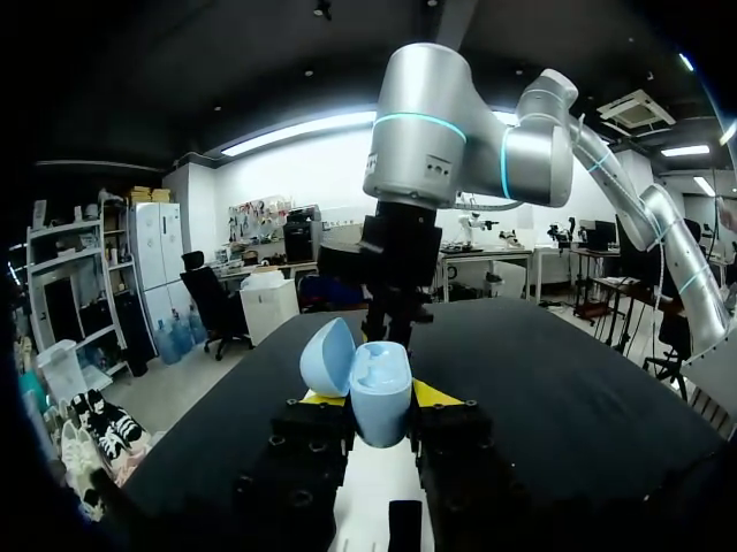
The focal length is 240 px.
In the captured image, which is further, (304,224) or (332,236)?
(332,236)

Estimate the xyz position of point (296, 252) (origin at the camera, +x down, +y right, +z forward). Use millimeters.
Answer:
(-425, -1012, 2625)

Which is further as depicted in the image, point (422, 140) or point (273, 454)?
point (422, 140)

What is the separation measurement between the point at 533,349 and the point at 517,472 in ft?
0.862

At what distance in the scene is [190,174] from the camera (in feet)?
7.874

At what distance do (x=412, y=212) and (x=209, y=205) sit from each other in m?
4.068

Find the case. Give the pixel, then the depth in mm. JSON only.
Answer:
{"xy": [379, 403], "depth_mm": 87}

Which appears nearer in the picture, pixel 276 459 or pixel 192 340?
pixel 276 459

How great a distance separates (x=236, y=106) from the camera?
6.583 ft

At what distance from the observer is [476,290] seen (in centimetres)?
291.3

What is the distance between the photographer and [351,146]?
2.818 meters

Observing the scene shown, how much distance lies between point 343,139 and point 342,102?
559 mm

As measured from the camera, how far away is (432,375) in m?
0.337

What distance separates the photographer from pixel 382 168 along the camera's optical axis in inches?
7.81

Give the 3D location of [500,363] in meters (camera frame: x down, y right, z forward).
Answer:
(0.117, 0.180, 0.339)

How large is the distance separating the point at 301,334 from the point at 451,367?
35.3 centimetres

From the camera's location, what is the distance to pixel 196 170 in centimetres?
250.8

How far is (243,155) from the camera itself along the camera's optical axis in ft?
9.450
